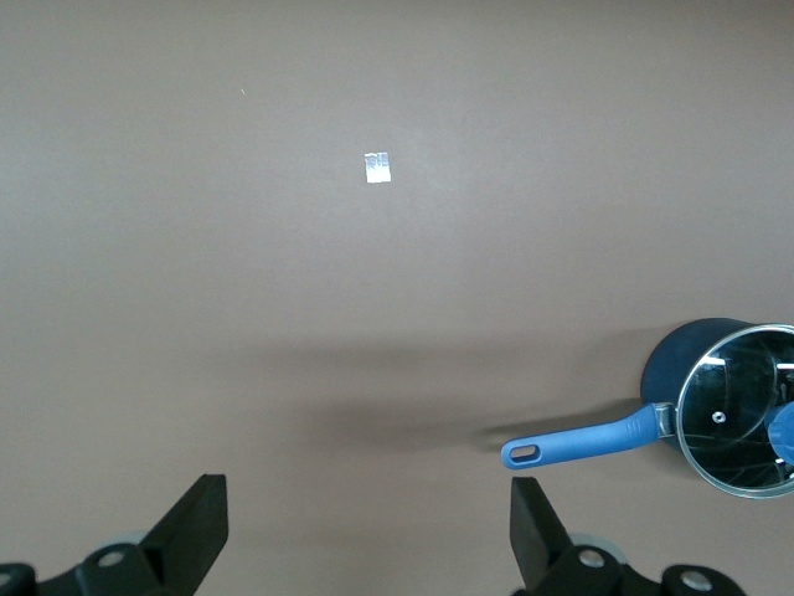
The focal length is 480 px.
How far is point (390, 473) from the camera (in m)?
0.547
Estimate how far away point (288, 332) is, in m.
0.528
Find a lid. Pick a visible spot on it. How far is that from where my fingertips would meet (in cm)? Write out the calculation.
Where the fingertips would meet: at (370, 485), depth ≈ 16.4 cm
Lid: at (740, 384), depth ≈ 47.1 cm
Ahead = object depth − fingertip depth = 47.1 − 16.4 = 30.7 cm
Right of the fingertips ≈ 34.6 cm
Down from the fingertips ≈ 1.8 cm
Distance = √(ahead² + right² + down²) = √(30.7² + 34.6² + 1.8²) = 46.3 cm
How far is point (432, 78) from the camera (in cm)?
49.9
